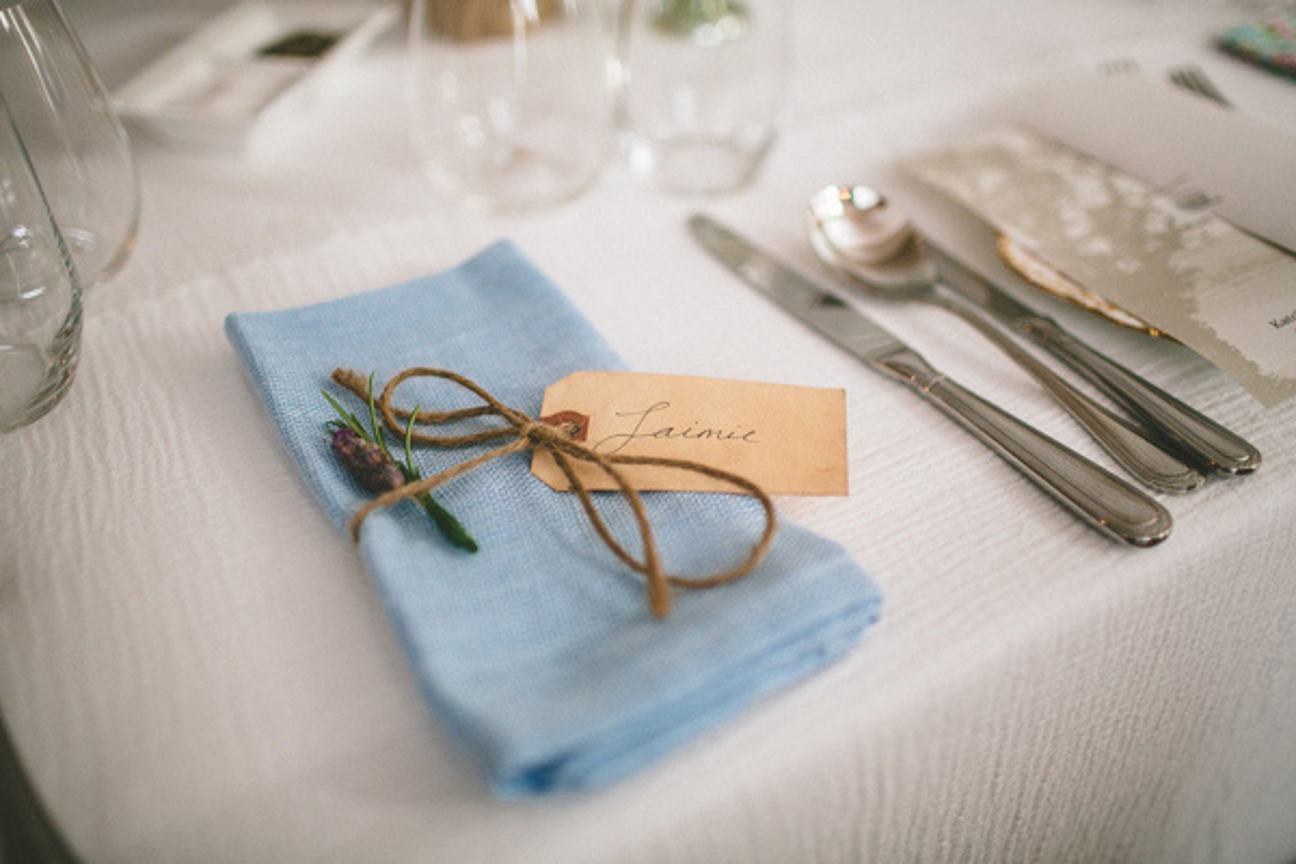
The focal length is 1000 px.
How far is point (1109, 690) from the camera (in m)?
0.319
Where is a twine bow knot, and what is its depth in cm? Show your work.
Pixel: (562, 454)
Endpoints: (333, 376), (761, 558)
Size in the image = sqrt((761 - 333)^2 + (558 - 376)^2) = 465 px
True size: about 15.1 cm
Depth = focal length * true size / size in the image = 1000 * 15.1 / 465 = 32.5 cm
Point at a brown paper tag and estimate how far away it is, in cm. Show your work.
Pixel: (703, 430)
Endpoints: (543, 415), (845, 443)
Size in the image = sqrt((845 - 543)^2 + (443 - 415)^2) = 303 px
True size: about 10.4 cm
Depth = focal length * true size / size in the image = 1000 * 10.4 / 303 = 34.3 cm
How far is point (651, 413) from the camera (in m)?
0.344
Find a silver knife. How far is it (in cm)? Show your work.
Pixel: (949, 396)
Endpoints: (690, 219), (1161, 538)
Size in the image = sqrt((1161 - 690)^2 + (538 - 219)^2) = 569 px
True size: about 20.3 cm
Depth = focal length * true size / size in the image = 1000 * 20.3 / 569 = 35.7 cm
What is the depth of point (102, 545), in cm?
31.4
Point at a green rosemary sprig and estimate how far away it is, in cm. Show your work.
Pixel: (400, 465)
Endpoints: (325, 392), (474, 551)
Size in the image = sqrt((474 - 325)^2 + (551 - 392)^2) = 218 px
True size: about 6.6 cm
Depth = focal length * true size / size in the image = 1000 * 6.6 / 218 = 30.3 cm
